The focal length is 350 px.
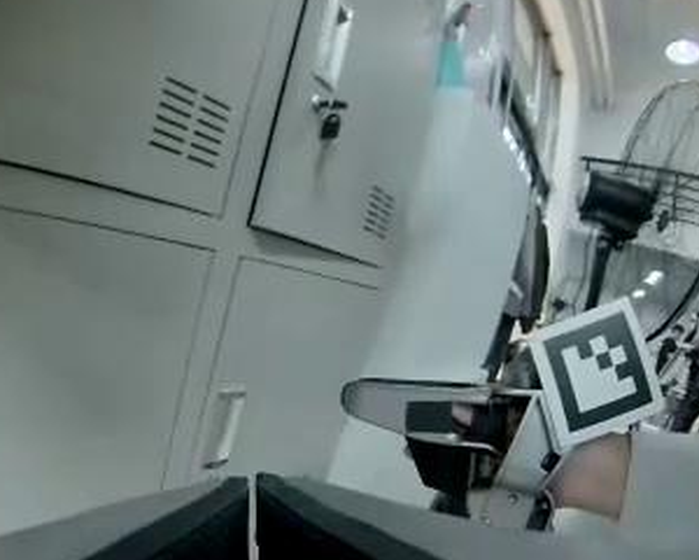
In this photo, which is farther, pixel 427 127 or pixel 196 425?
pixel 427 127

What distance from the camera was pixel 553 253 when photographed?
519.0 cm

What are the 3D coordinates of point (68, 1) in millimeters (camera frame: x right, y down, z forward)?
(-175, -204, 159)

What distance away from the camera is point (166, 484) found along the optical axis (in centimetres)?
31.3

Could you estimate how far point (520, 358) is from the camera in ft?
0.756

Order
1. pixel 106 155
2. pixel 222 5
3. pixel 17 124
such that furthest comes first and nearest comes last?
pixel 222 5 → pixel 106 155 → pixel 17 124

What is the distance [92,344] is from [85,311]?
0.030 m

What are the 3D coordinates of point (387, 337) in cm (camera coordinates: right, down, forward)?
(6.3, 9.1, 57.9)

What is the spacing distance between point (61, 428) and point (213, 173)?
0.864ft

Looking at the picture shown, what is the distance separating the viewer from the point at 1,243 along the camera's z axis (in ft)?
0.529

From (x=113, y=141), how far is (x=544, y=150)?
5461mm

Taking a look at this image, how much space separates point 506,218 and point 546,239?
1.829 m

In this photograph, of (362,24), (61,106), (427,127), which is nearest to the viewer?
(61,106)

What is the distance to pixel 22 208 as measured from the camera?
169mm

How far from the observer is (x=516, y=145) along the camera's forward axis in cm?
360.8

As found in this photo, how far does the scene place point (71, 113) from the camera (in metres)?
0.182

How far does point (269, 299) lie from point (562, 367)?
27.6 centimetres

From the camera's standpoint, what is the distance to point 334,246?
42.4 centimetres

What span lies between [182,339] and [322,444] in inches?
13.14

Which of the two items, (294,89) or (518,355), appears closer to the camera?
(518,355)

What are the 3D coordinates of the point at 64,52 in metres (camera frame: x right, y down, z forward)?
(-0.181, -0.165, 0.167)

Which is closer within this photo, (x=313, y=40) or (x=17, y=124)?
(x=17, y=124)

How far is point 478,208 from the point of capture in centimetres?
65.7
